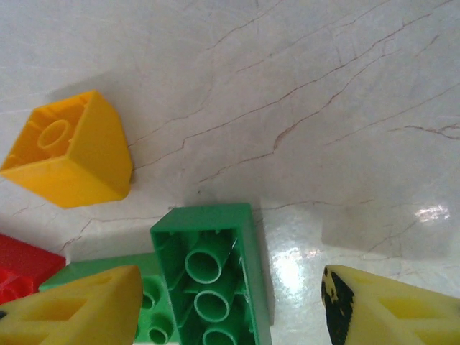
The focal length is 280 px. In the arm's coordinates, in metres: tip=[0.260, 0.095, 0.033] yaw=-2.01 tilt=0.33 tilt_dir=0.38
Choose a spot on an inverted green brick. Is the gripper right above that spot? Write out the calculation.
Inverted green brick: at (215, 273)
Going straight down, the gripper lands at: (238, 261)
Error right in the picture: about -0.005 m
Error up in the picture: about 0.000 m
Picture right, in the arm's axes = (cos(yaw), sin(yaw)) = (cos(-2.01), sin(-2.01)) = (-0.425, -0.905)
Picture up, in the arm's axes = (-sin(yaw), cos(yaw)) = (0.905, -0.425)
Move = error right * picture right + error up * picture up = -0.005 * (-0.425, -0.905) + 0.000 * (0.905, -0.425) = (0.002, 0.005) m
New position = tip + move = (0.260, 0.095) + (0.002, 0.005) = (0.262, 0.100) m
Distance to move = sqrt(0.002^2 + 0.005^2) = 0.005 m
Lined up (within 0.02 m)? 0.005 < 0.02, so yes
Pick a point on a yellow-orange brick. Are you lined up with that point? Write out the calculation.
Yellow-orange brick: at (72, 151)
Going straight down, the gripper lands at: (238, 261)
Error right in the picture: about -0.049 m
Error up in the picture: about 0.042 m
Picture right, in the arm's axes = (cos(yaw), sin(yaw)) = (cos(-2.01), sin(-2.01)) = (-0.425, -0.905)
Picture up, in the arm's axes = (-sin(yaw), cos(yaw)) = (0.905, -0.425)
Move = error right * picture right + error up * picture up = -0.049 * (-0.425, -0.905) + 0.042 * (0.905, -0.425) = (0.059, 0.026) m
New position = tip + move = (0.260, 0.095) + (0.059, 0.026) = (0.319, 0.121) m
Distance to move = sqrt(0.059^2 + 0.026^2) = 0.064 m
Lined up (within 0.02 m)? 0.064 >= 0.02, so no
